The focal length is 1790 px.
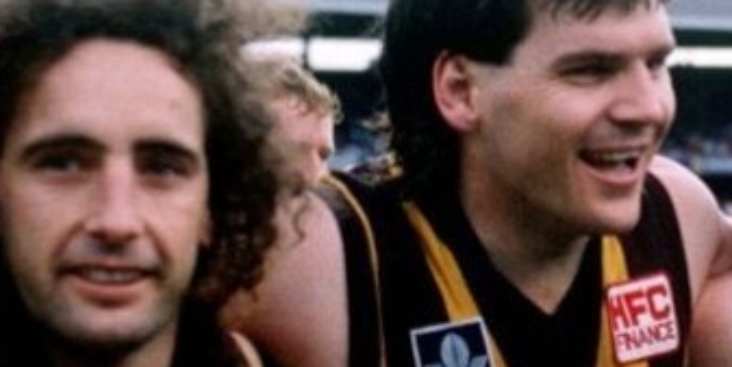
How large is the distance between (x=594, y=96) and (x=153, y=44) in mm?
936

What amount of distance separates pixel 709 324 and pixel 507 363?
0.52 metres

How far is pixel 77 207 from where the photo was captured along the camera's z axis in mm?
2528

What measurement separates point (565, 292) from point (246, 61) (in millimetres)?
907

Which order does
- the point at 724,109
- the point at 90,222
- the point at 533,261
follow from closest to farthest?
the point at 90,222, the point at 533,261, the point at 724,109

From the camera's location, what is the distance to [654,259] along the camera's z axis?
3.67m

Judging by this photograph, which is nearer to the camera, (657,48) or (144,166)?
(144,166)

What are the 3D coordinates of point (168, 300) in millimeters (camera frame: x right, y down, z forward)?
(-286, 170, 2610)

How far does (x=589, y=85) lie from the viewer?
3.33m

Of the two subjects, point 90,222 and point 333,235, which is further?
point 333,235

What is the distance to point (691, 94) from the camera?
101 feet

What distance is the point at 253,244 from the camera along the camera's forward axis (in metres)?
2.96

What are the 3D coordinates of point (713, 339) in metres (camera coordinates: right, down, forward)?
(0.72, 0.32, 3.69)

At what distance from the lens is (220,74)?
285 cm

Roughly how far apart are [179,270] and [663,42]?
1200 mm

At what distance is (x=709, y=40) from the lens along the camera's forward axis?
2895cm

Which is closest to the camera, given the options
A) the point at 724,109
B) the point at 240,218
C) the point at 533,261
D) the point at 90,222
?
the point at 90,222

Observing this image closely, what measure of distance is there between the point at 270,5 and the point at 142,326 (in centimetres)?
73

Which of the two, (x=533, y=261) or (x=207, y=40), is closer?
(x=207, y=40)

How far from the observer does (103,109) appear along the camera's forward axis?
2576 millimetres

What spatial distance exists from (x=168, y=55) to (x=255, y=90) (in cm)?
27

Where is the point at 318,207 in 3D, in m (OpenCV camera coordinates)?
(-0.09, 0.05, 3.45)

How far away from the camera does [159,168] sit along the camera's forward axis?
8.63 feet
